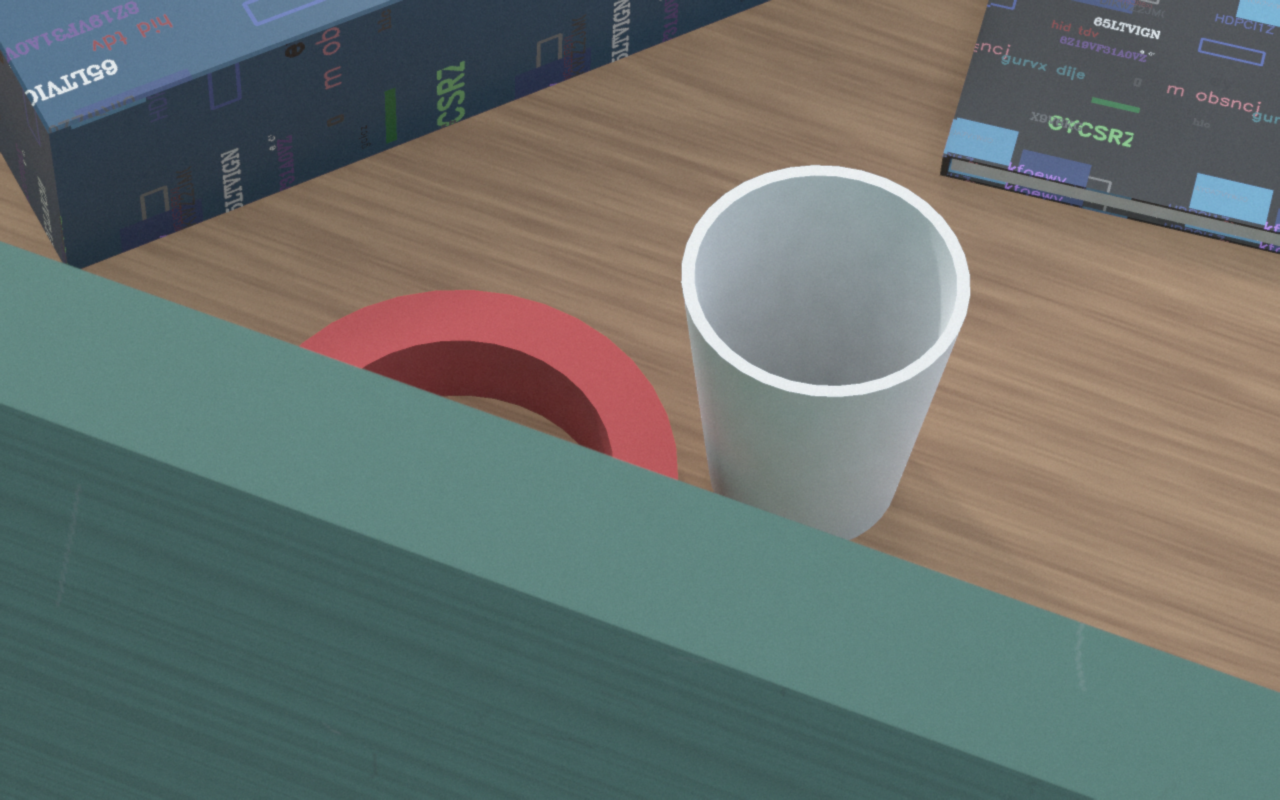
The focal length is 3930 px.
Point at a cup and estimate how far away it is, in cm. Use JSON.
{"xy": [823, 319], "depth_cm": 98.0}
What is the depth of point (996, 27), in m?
1.067
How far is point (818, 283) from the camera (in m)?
0.971
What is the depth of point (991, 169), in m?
1.043
